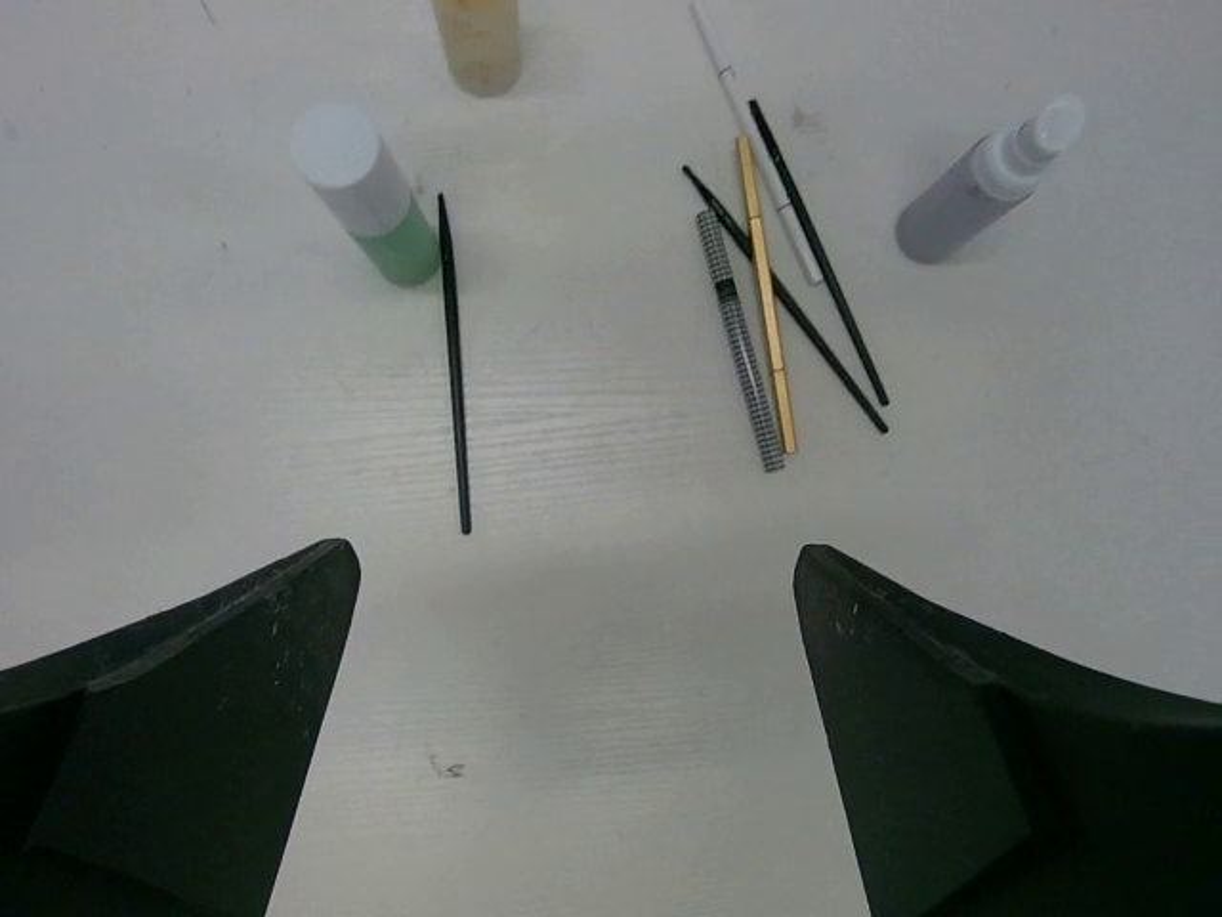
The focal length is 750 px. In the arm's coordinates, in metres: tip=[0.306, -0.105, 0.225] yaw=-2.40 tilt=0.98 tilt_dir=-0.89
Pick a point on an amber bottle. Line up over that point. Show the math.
Amber bottle: at (478, 39)
Where the gripper would land: (554, 547)
Error right in the image ≈ -0.038 m
Error up in the image ≈ 0.215 m
Image right, in the arm's axes = (cos(yaw), sin(yaw)) = (cos(-2.40), sin(-2.40)) = (-0.737, -0.675)
Image up, in the arm's axes = (-sin(yaw), cos(yaw)) = (0.675, -0.737)
Move = error right · image right + error up · image up = -0.038 · (-0.737, -0.675) + 0.215 · (0.675, -0.737) = (0.173, -0.133) m
New position = tip + move = (0.306, -0.105) + (0.173, -0.133) = (0.479, -0.238) m
Distance to move = √(0.173² + (-0.133)²) = 0.218 m
Lined up before moving (within 0.02 m)? 0.218 ≥ 0.02, so no
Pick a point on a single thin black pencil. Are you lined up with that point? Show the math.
Single thin black pencil: at (453, 362)
Where the gripper would land: (554, 547)
Error right in the image ≈ -0.049 m
Error up in the image ≈ 0.086 m
Image right, in the arm's axes = (cos(yaw), sin(yaw)) = (cos(-2.40), sin(-2.40)) = (-0.737, -0.675)
Image up, in the arm's axes = (-sin(yaw), cos(yaw)) = (0.675, -0.737)
Move = error right · image right + error up · image up = -0.049 · (-0.737, -0.675) + 0.086 · (0.675, -0.737) = (0.094, -0.030) m
New position = tip + move = (0.306, -0.105) + (0.094, -0.030) = (0.400, -0.135) m
Distance to move = √(0.094² + (-0.030)²) = 0.099 m
Lined up (within 0.02 m)? 0.099 ≥ 0.02, so no
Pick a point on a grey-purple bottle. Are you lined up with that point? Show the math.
Grey-purple bottle: at (984, 182)
Where the gripper would land: (554, 547)
Error right in the image ≈ 0.166 m
Error up in the image ≈ 0.145 m
Image right, in the arm's axes = (cos(yaw), sin(yaw)) = (cos(-2.40), sin(-2.40)) = (-0.737, -0.675)
Image up, in the arm's axes = (-sin(yaw), cos(yaw)) = (0.675, -0.737)
Move = error right · image right + error up · image up = 0.166 · (-0.737, -0.675) + 0.145 · (0.675, -0.737) = (-0.024, -0.219) m
New position = tip + move = (0.306, -0.105) + (-0.024, -0.219) = (0.282, -0.324) m
Distance to move = √((-0.024)² + (-0.219)²) = 0.220 m
Lined up (within 0.02 m)? 0.220 ≥ 0.02, so no
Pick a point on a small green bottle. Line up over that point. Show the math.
Small green bottle: at (367, 197)
Where the gripper would land: (554, 547)
Error right in the image ≈ -0.067 m
Error up in the image ≈ 0.117 m
Image right, in the arm's axes = (cos(yaw), sin(yaw)) = (cos(-2.40), sin(-2.40)) = (-0.737, -0.675)
Image up, in the arm's axes = (-sin(yaw), cos(yaw)) = (0.675, -0.737)
Move = error right · image right + error up · image up = -0.067 · (-0.737, -0.675) + 0.117 · (0.675, -0.737) = (0.128, -0.041) m
New position = tip + move = (0.306, -0.105) + (0.128, -0.041) = (0.434, -0.146) m
Distance to move = √(0.128² + (-0.041)²) = 0.134 m
Lined up before moving (within 0.02 m)? 0.134 ≥ 0.02, so no
